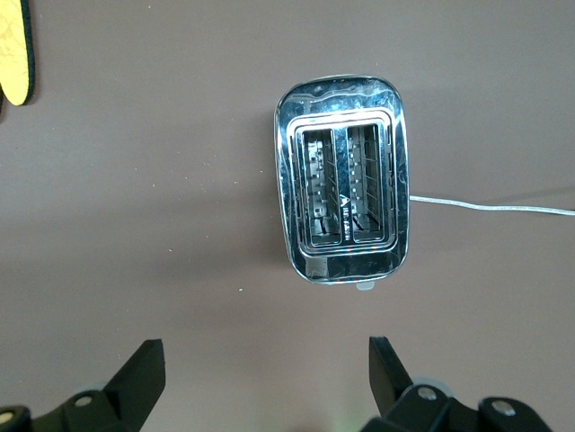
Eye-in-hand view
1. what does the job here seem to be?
it looks like the gripper is being positioned near the toaster, maybe to use it or put something in it, but the exact task isn't clear.
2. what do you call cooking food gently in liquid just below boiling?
simmering
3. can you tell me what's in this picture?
it's a top-down view of a shiny two-slot toaster with a white cord on a plain greyish-brown surface, with black gripper fingers at the bottom and part of a yellow object with a dark edge at the top left.
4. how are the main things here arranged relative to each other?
the toaster is on the greyish-brown surface, with a white cord running off to its right.
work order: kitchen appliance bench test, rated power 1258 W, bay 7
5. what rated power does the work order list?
the work order lists a rated power of 1258 W.
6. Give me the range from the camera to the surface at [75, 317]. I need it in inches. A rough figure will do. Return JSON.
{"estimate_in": 26}
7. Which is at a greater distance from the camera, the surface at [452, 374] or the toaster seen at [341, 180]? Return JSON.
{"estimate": "surface at [452, 374]"}
